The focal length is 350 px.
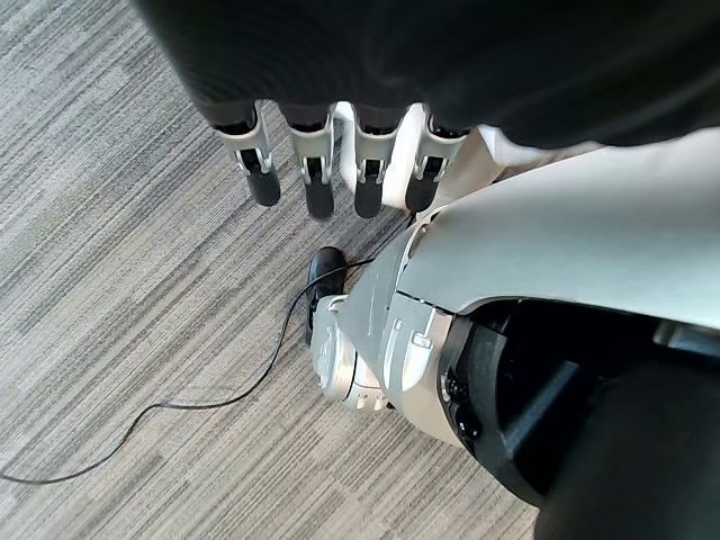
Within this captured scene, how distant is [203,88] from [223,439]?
0.664 meters

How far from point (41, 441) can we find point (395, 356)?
744 mm

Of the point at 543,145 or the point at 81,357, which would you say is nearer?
the point at 543,145

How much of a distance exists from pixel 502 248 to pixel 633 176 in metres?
0.048

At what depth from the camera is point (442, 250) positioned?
0.606 feet

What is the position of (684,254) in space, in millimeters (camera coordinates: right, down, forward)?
(80, -9, 89)

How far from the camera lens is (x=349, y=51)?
6.3 cm

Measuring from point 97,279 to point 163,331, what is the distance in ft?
0.465

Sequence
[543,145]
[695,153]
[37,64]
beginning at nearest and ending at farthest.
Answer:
1. [543,145]
2. [695,153]
3. [37,64]

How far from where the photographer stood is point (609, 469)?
0.308 ft

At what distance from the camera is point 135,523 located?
61.2cm

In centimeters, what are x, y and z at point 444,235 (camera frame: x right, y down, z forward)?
(4.1, -2.9, 18.8)

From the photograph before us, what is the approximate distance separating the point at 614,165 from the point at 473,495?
694 millimetres

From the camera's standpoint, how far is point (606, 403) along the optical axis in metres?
0.101

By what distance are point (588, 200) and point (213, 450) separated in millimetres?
686

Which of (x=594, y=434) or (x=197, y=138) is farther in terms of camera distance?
(x=197, y=138)

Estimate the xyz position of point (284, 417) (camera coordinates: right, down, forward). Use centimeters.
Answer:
(-15.0, 23.0, 63.0)

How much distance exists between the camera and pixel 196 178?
0.614 metres

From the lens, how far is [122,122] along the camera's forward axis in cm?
60.5

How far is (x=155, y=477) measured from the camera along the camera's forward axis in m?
0.614

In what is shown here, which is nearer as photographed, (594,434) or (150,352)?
(594,434)

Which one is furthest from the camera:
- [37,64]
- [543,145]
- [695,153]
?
[37,64]

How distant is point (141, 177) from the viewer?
0.607 m
